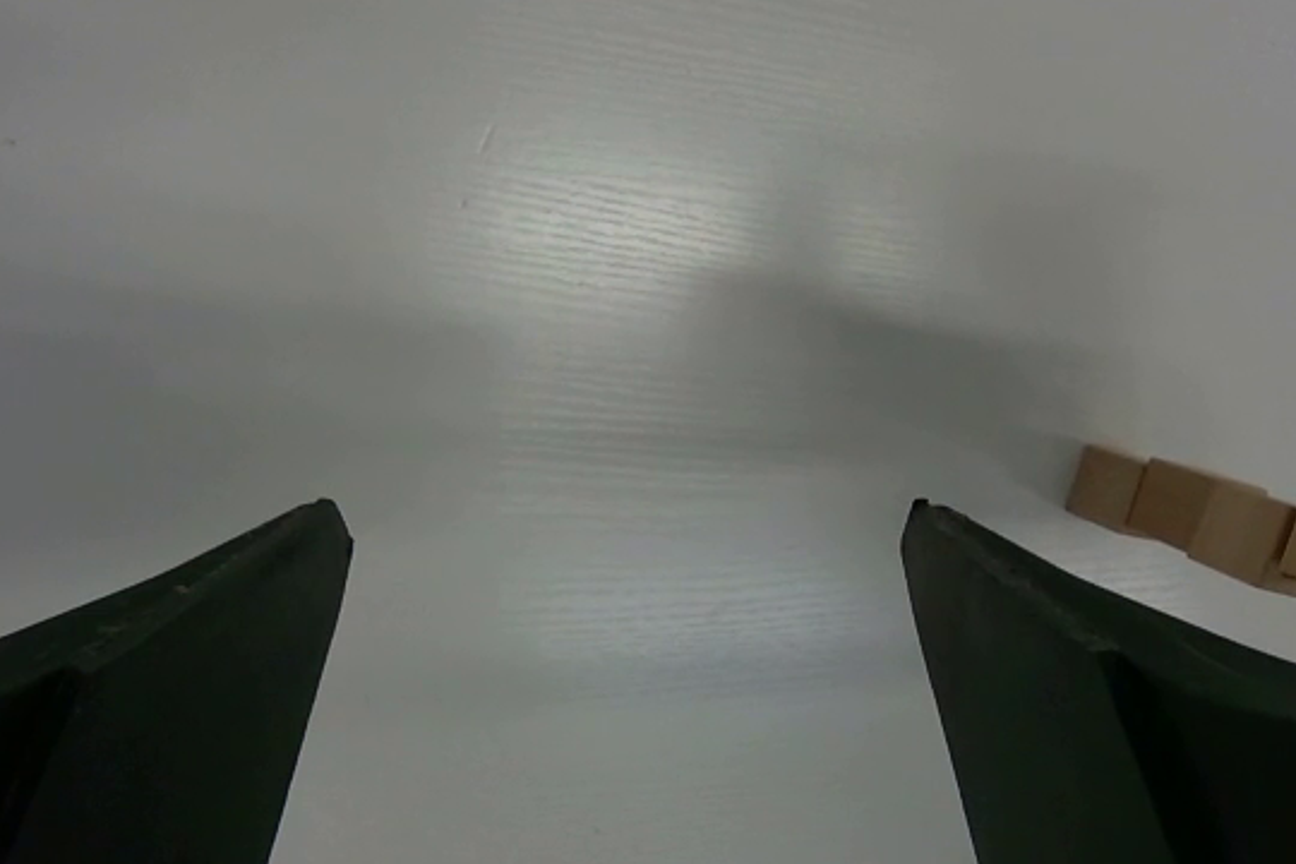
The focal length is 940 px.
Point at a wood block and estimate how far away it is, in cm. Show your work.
Location: (1110, 476)
Edge pixels: (1096, 521), (1117, 453)
Apparent span = √((1117 - 1096)² + (521 - 453)²) = 71 px
True span ≈ 2.9 cm
Depth = focal length × true span / apparent span = 940 × 2.9 / 71 = 38.4 cm
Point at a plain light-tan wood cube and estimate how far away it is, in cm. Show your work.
Location: (1242, 536)
Edge pixels: (1248, 581), (1280, 503)
Apparent span = √((1280 - 1248)² + (581 - 503)²) = 84 px
True span ≈ 2.8 cm
Depth = focal length × true span / apparent span = 940 × 2.8 / 84 = 31.3 cm
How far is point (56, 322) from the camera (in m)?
0.254
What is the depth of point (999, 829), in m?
0.108
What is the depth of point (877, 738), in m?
0.382
